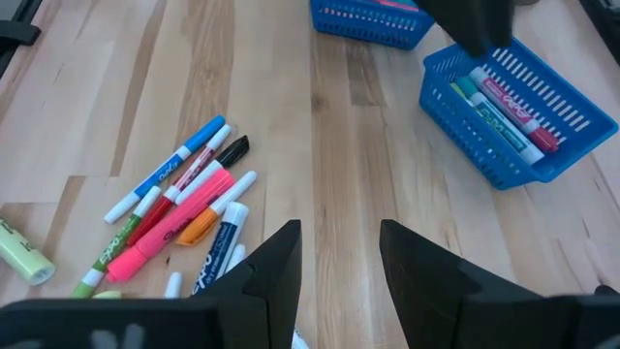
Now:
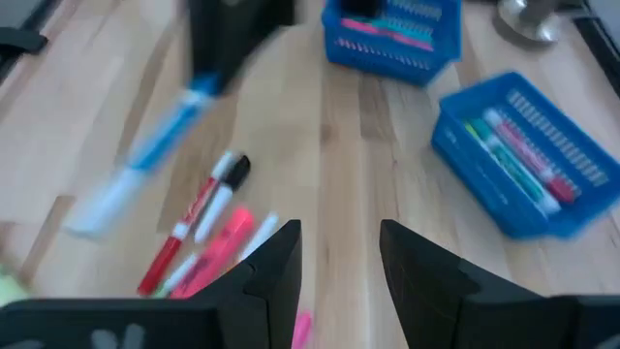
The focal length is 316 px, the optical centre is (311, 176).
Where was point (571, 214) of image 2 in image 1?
[554, 159]
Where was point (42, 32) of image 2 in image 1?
[33, 23]
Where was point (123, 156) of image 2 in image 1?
[125, 136]
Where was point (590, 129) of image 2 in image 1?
[577, 80]
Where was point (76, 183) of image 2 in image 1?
[84, 164]
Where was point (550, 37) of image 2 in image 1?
out of view
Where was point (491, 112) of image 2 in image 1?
[476, 68]
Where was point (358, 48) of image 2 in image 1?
[343, 15]
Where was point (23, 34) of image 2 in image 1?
[18, 26]
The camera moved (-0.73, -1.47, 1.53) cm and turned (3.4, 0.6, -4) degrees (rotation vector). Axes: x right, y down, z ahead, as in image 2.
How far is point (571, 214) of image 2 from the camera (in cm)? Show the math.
Match in image 1: (554, 159)
Lens distortion: small
With the camera's turn undone = (554, 159) rotated by (-3.4, -0.6, 4) degrees = (549, 195)
Parallax in x = 549 - 571 = -22 px
Pixels from centre = 549 - 311 = 238 px
Depth = (focal length × move right - pixels from centre × move ahead) / parallax = (316 × (-0.73) - 238 × 1.53) / (-22) = (-230.68 - 364.14) / (-22) = -594.82 / (-22) = 27.0 cm
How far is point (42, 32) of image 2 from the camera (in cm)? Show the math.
Match in image 1: (33, 23)
Lens distortion: small
With the camera's turn undone = (33, 23) rotated by (-3.4, -0.6, 4) degrees = (46, 26)
Parallax in y = 26 - 32 = -6 px, too small to triangulate
Depth by eye ≈ 34.7 cm
